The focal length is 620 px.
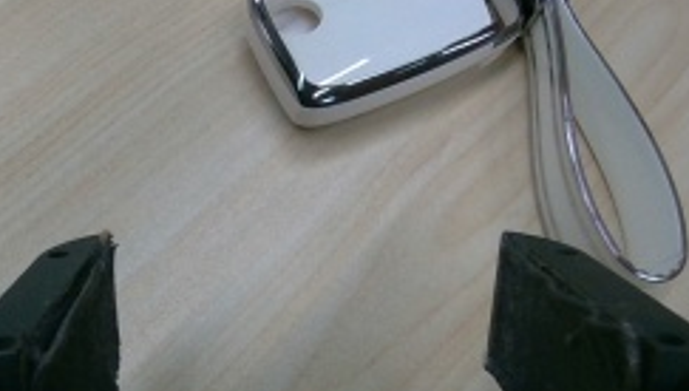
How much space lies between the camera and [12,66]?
0.144 m

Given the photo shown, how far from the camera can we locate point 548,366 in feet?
0.278

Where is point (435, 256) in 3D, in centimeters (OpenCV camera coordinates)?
(1.9, 1.4, 13.8)

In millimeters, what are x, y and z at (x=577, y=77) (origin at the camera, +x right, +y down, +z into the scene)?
(55, -28, 159)

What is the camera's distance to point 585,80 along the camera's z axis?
157 millimetres

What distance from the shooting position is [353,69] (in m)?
0.144

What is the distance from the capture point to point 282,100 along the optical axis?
0.144 metres

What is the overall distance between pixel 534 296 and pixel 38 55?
0.128 metres

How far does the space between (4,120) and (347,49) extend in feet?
0.271

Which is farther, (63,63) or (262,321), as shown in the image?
(63,63)

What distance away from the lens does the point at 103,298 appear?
3.36 inches

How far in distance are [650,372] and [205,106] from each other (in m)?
0.110

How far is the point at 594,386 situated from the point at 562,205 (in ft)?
0.259

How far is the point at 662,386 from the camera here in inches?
2.69

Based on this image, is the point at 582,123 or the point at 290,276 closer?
the point at 290,276

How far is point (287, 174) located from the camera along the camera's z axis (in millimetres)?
142

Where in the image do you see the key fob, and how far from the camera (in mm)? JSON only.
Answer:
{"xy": [387, 15], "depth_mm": 153}
